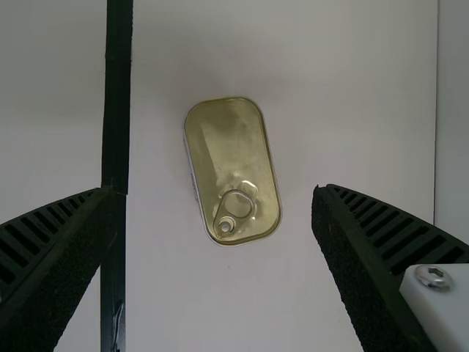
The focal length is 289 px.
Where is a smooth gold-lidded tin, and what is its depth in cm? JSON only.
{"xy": [227, 140], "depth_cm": 19.6}
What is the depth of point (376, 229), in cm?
8.6
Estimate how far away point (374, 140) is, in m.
0.282
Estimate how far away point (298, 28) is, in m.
0.262
